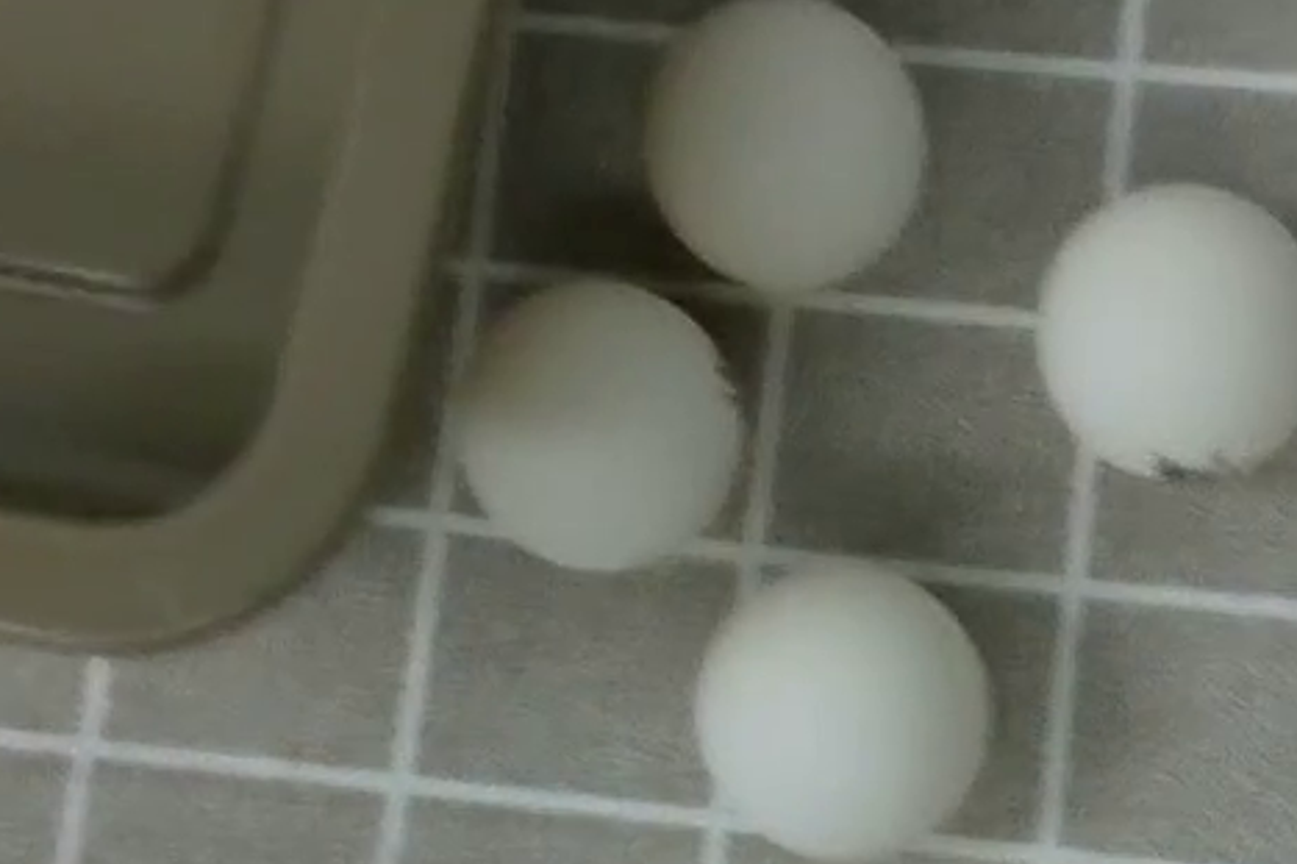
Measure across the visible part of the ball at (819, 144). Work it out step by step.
Physical size ≈ 3.9 cm
Edges: (645, 144), (926, 144)
Size in pixels = 926 − 645 = 281 px
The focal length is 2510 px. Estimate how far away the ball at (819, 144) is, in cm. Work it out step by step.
Distance = focal length × physical size / size in pixels = 2510 × 3.9 / 281 = 34.8 cm
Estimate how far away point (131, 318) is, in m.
0.386
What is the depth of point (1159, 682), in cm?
36.3
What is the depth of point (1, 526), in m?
0.287
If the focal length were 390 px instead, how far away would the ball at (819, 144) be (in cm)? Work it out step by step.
Distance = focal length × physical size / size in pixels = 390 × 3.9 / 281 = 5.4 cm
